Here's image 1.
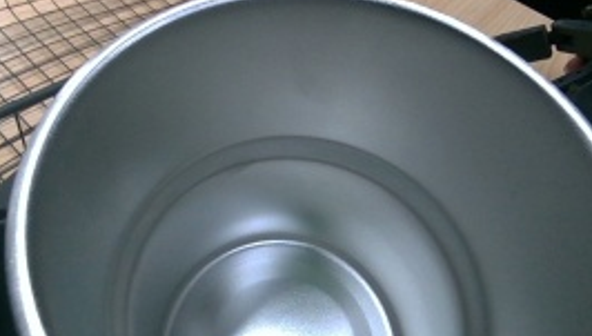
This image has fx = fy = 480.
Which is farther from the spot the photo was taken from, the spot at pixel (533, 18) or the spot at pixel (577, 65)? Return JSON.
{"estimate": "spot at pixel (533, 18)"}
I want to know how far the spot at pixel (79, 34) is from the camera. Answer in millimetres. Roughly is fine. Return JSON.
{"estimate_mm": 300}
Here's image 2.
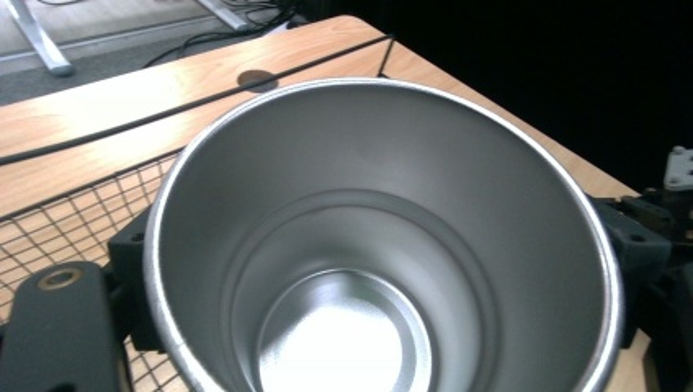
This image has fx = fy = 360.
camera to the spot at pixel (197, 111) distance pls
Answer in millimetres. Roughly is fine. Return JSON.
{"estimate_mm": 386}
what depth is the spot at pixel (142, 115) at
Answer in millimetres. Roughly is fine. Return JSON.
{"estimate_mm": 368}
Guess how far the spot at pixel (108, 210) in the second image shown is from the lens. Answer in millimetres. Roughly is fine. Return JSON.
{"estimate_mm": 293}
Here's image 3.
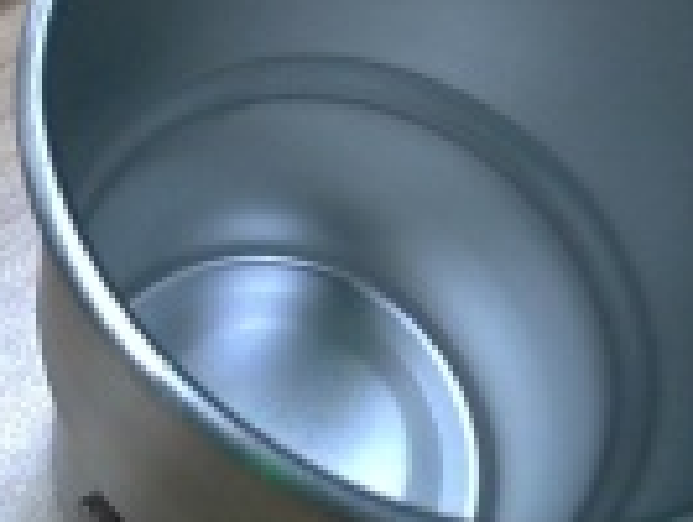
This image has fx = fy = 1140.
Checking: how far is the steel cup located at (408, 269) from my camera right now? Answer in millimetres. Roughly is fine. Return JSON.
{"estimate_mm": 156}
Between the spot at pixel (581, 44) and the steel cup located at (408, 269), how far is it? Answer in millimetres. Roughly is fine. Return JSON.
{"estimate_mm": 40}
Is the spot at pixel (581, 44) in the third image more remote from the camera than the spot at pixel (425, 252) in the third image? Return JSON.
{"estimate": false}
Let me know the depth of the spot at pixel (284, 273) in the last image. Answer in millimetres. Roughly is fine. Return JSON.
{"estimate_mm": 158}
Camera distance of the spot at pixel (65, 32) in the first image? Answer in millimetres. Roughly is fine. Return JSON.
{"estimate_mm": 298}
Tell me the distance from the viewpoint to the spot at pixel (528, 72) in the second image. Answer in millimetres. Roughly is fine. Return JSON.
{"estimate_mm": 952}
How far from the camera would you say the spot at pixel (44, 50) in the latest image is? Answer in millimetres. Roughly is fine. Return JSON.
{"estimate_mm": 81}
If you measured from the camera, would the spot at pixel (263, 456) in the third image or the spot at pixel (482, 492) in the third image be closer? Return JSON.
{"estimate": "spot at pixel (263, 456) in the third image"}
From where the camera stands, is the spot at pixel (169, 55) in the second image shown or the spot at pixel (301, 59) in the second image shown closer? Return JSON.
{"estimate": "spot at pixel (301, 59) in the second image shown"}
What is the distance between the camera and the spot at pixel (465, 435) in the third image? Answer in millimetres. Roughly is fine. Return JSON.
{"estimate_mm": 153}
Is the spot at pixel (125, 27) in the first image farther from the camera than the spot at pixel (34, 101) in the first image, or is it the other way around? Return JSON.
{"estimate": "spot at pixel (125, 27) in the first image"}
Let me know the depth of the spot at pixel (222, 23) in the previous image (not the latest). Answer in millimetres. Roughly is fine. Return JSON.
{"estimate_mm": 1767}
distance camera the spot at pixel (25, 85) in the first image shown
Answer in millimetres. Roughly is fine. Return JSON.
{"estimate_mm": 264}
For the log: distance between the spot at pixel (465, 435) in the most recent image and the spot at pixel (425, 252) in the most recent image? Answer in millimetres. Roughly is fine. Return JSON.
{"estimate_mm": 25}
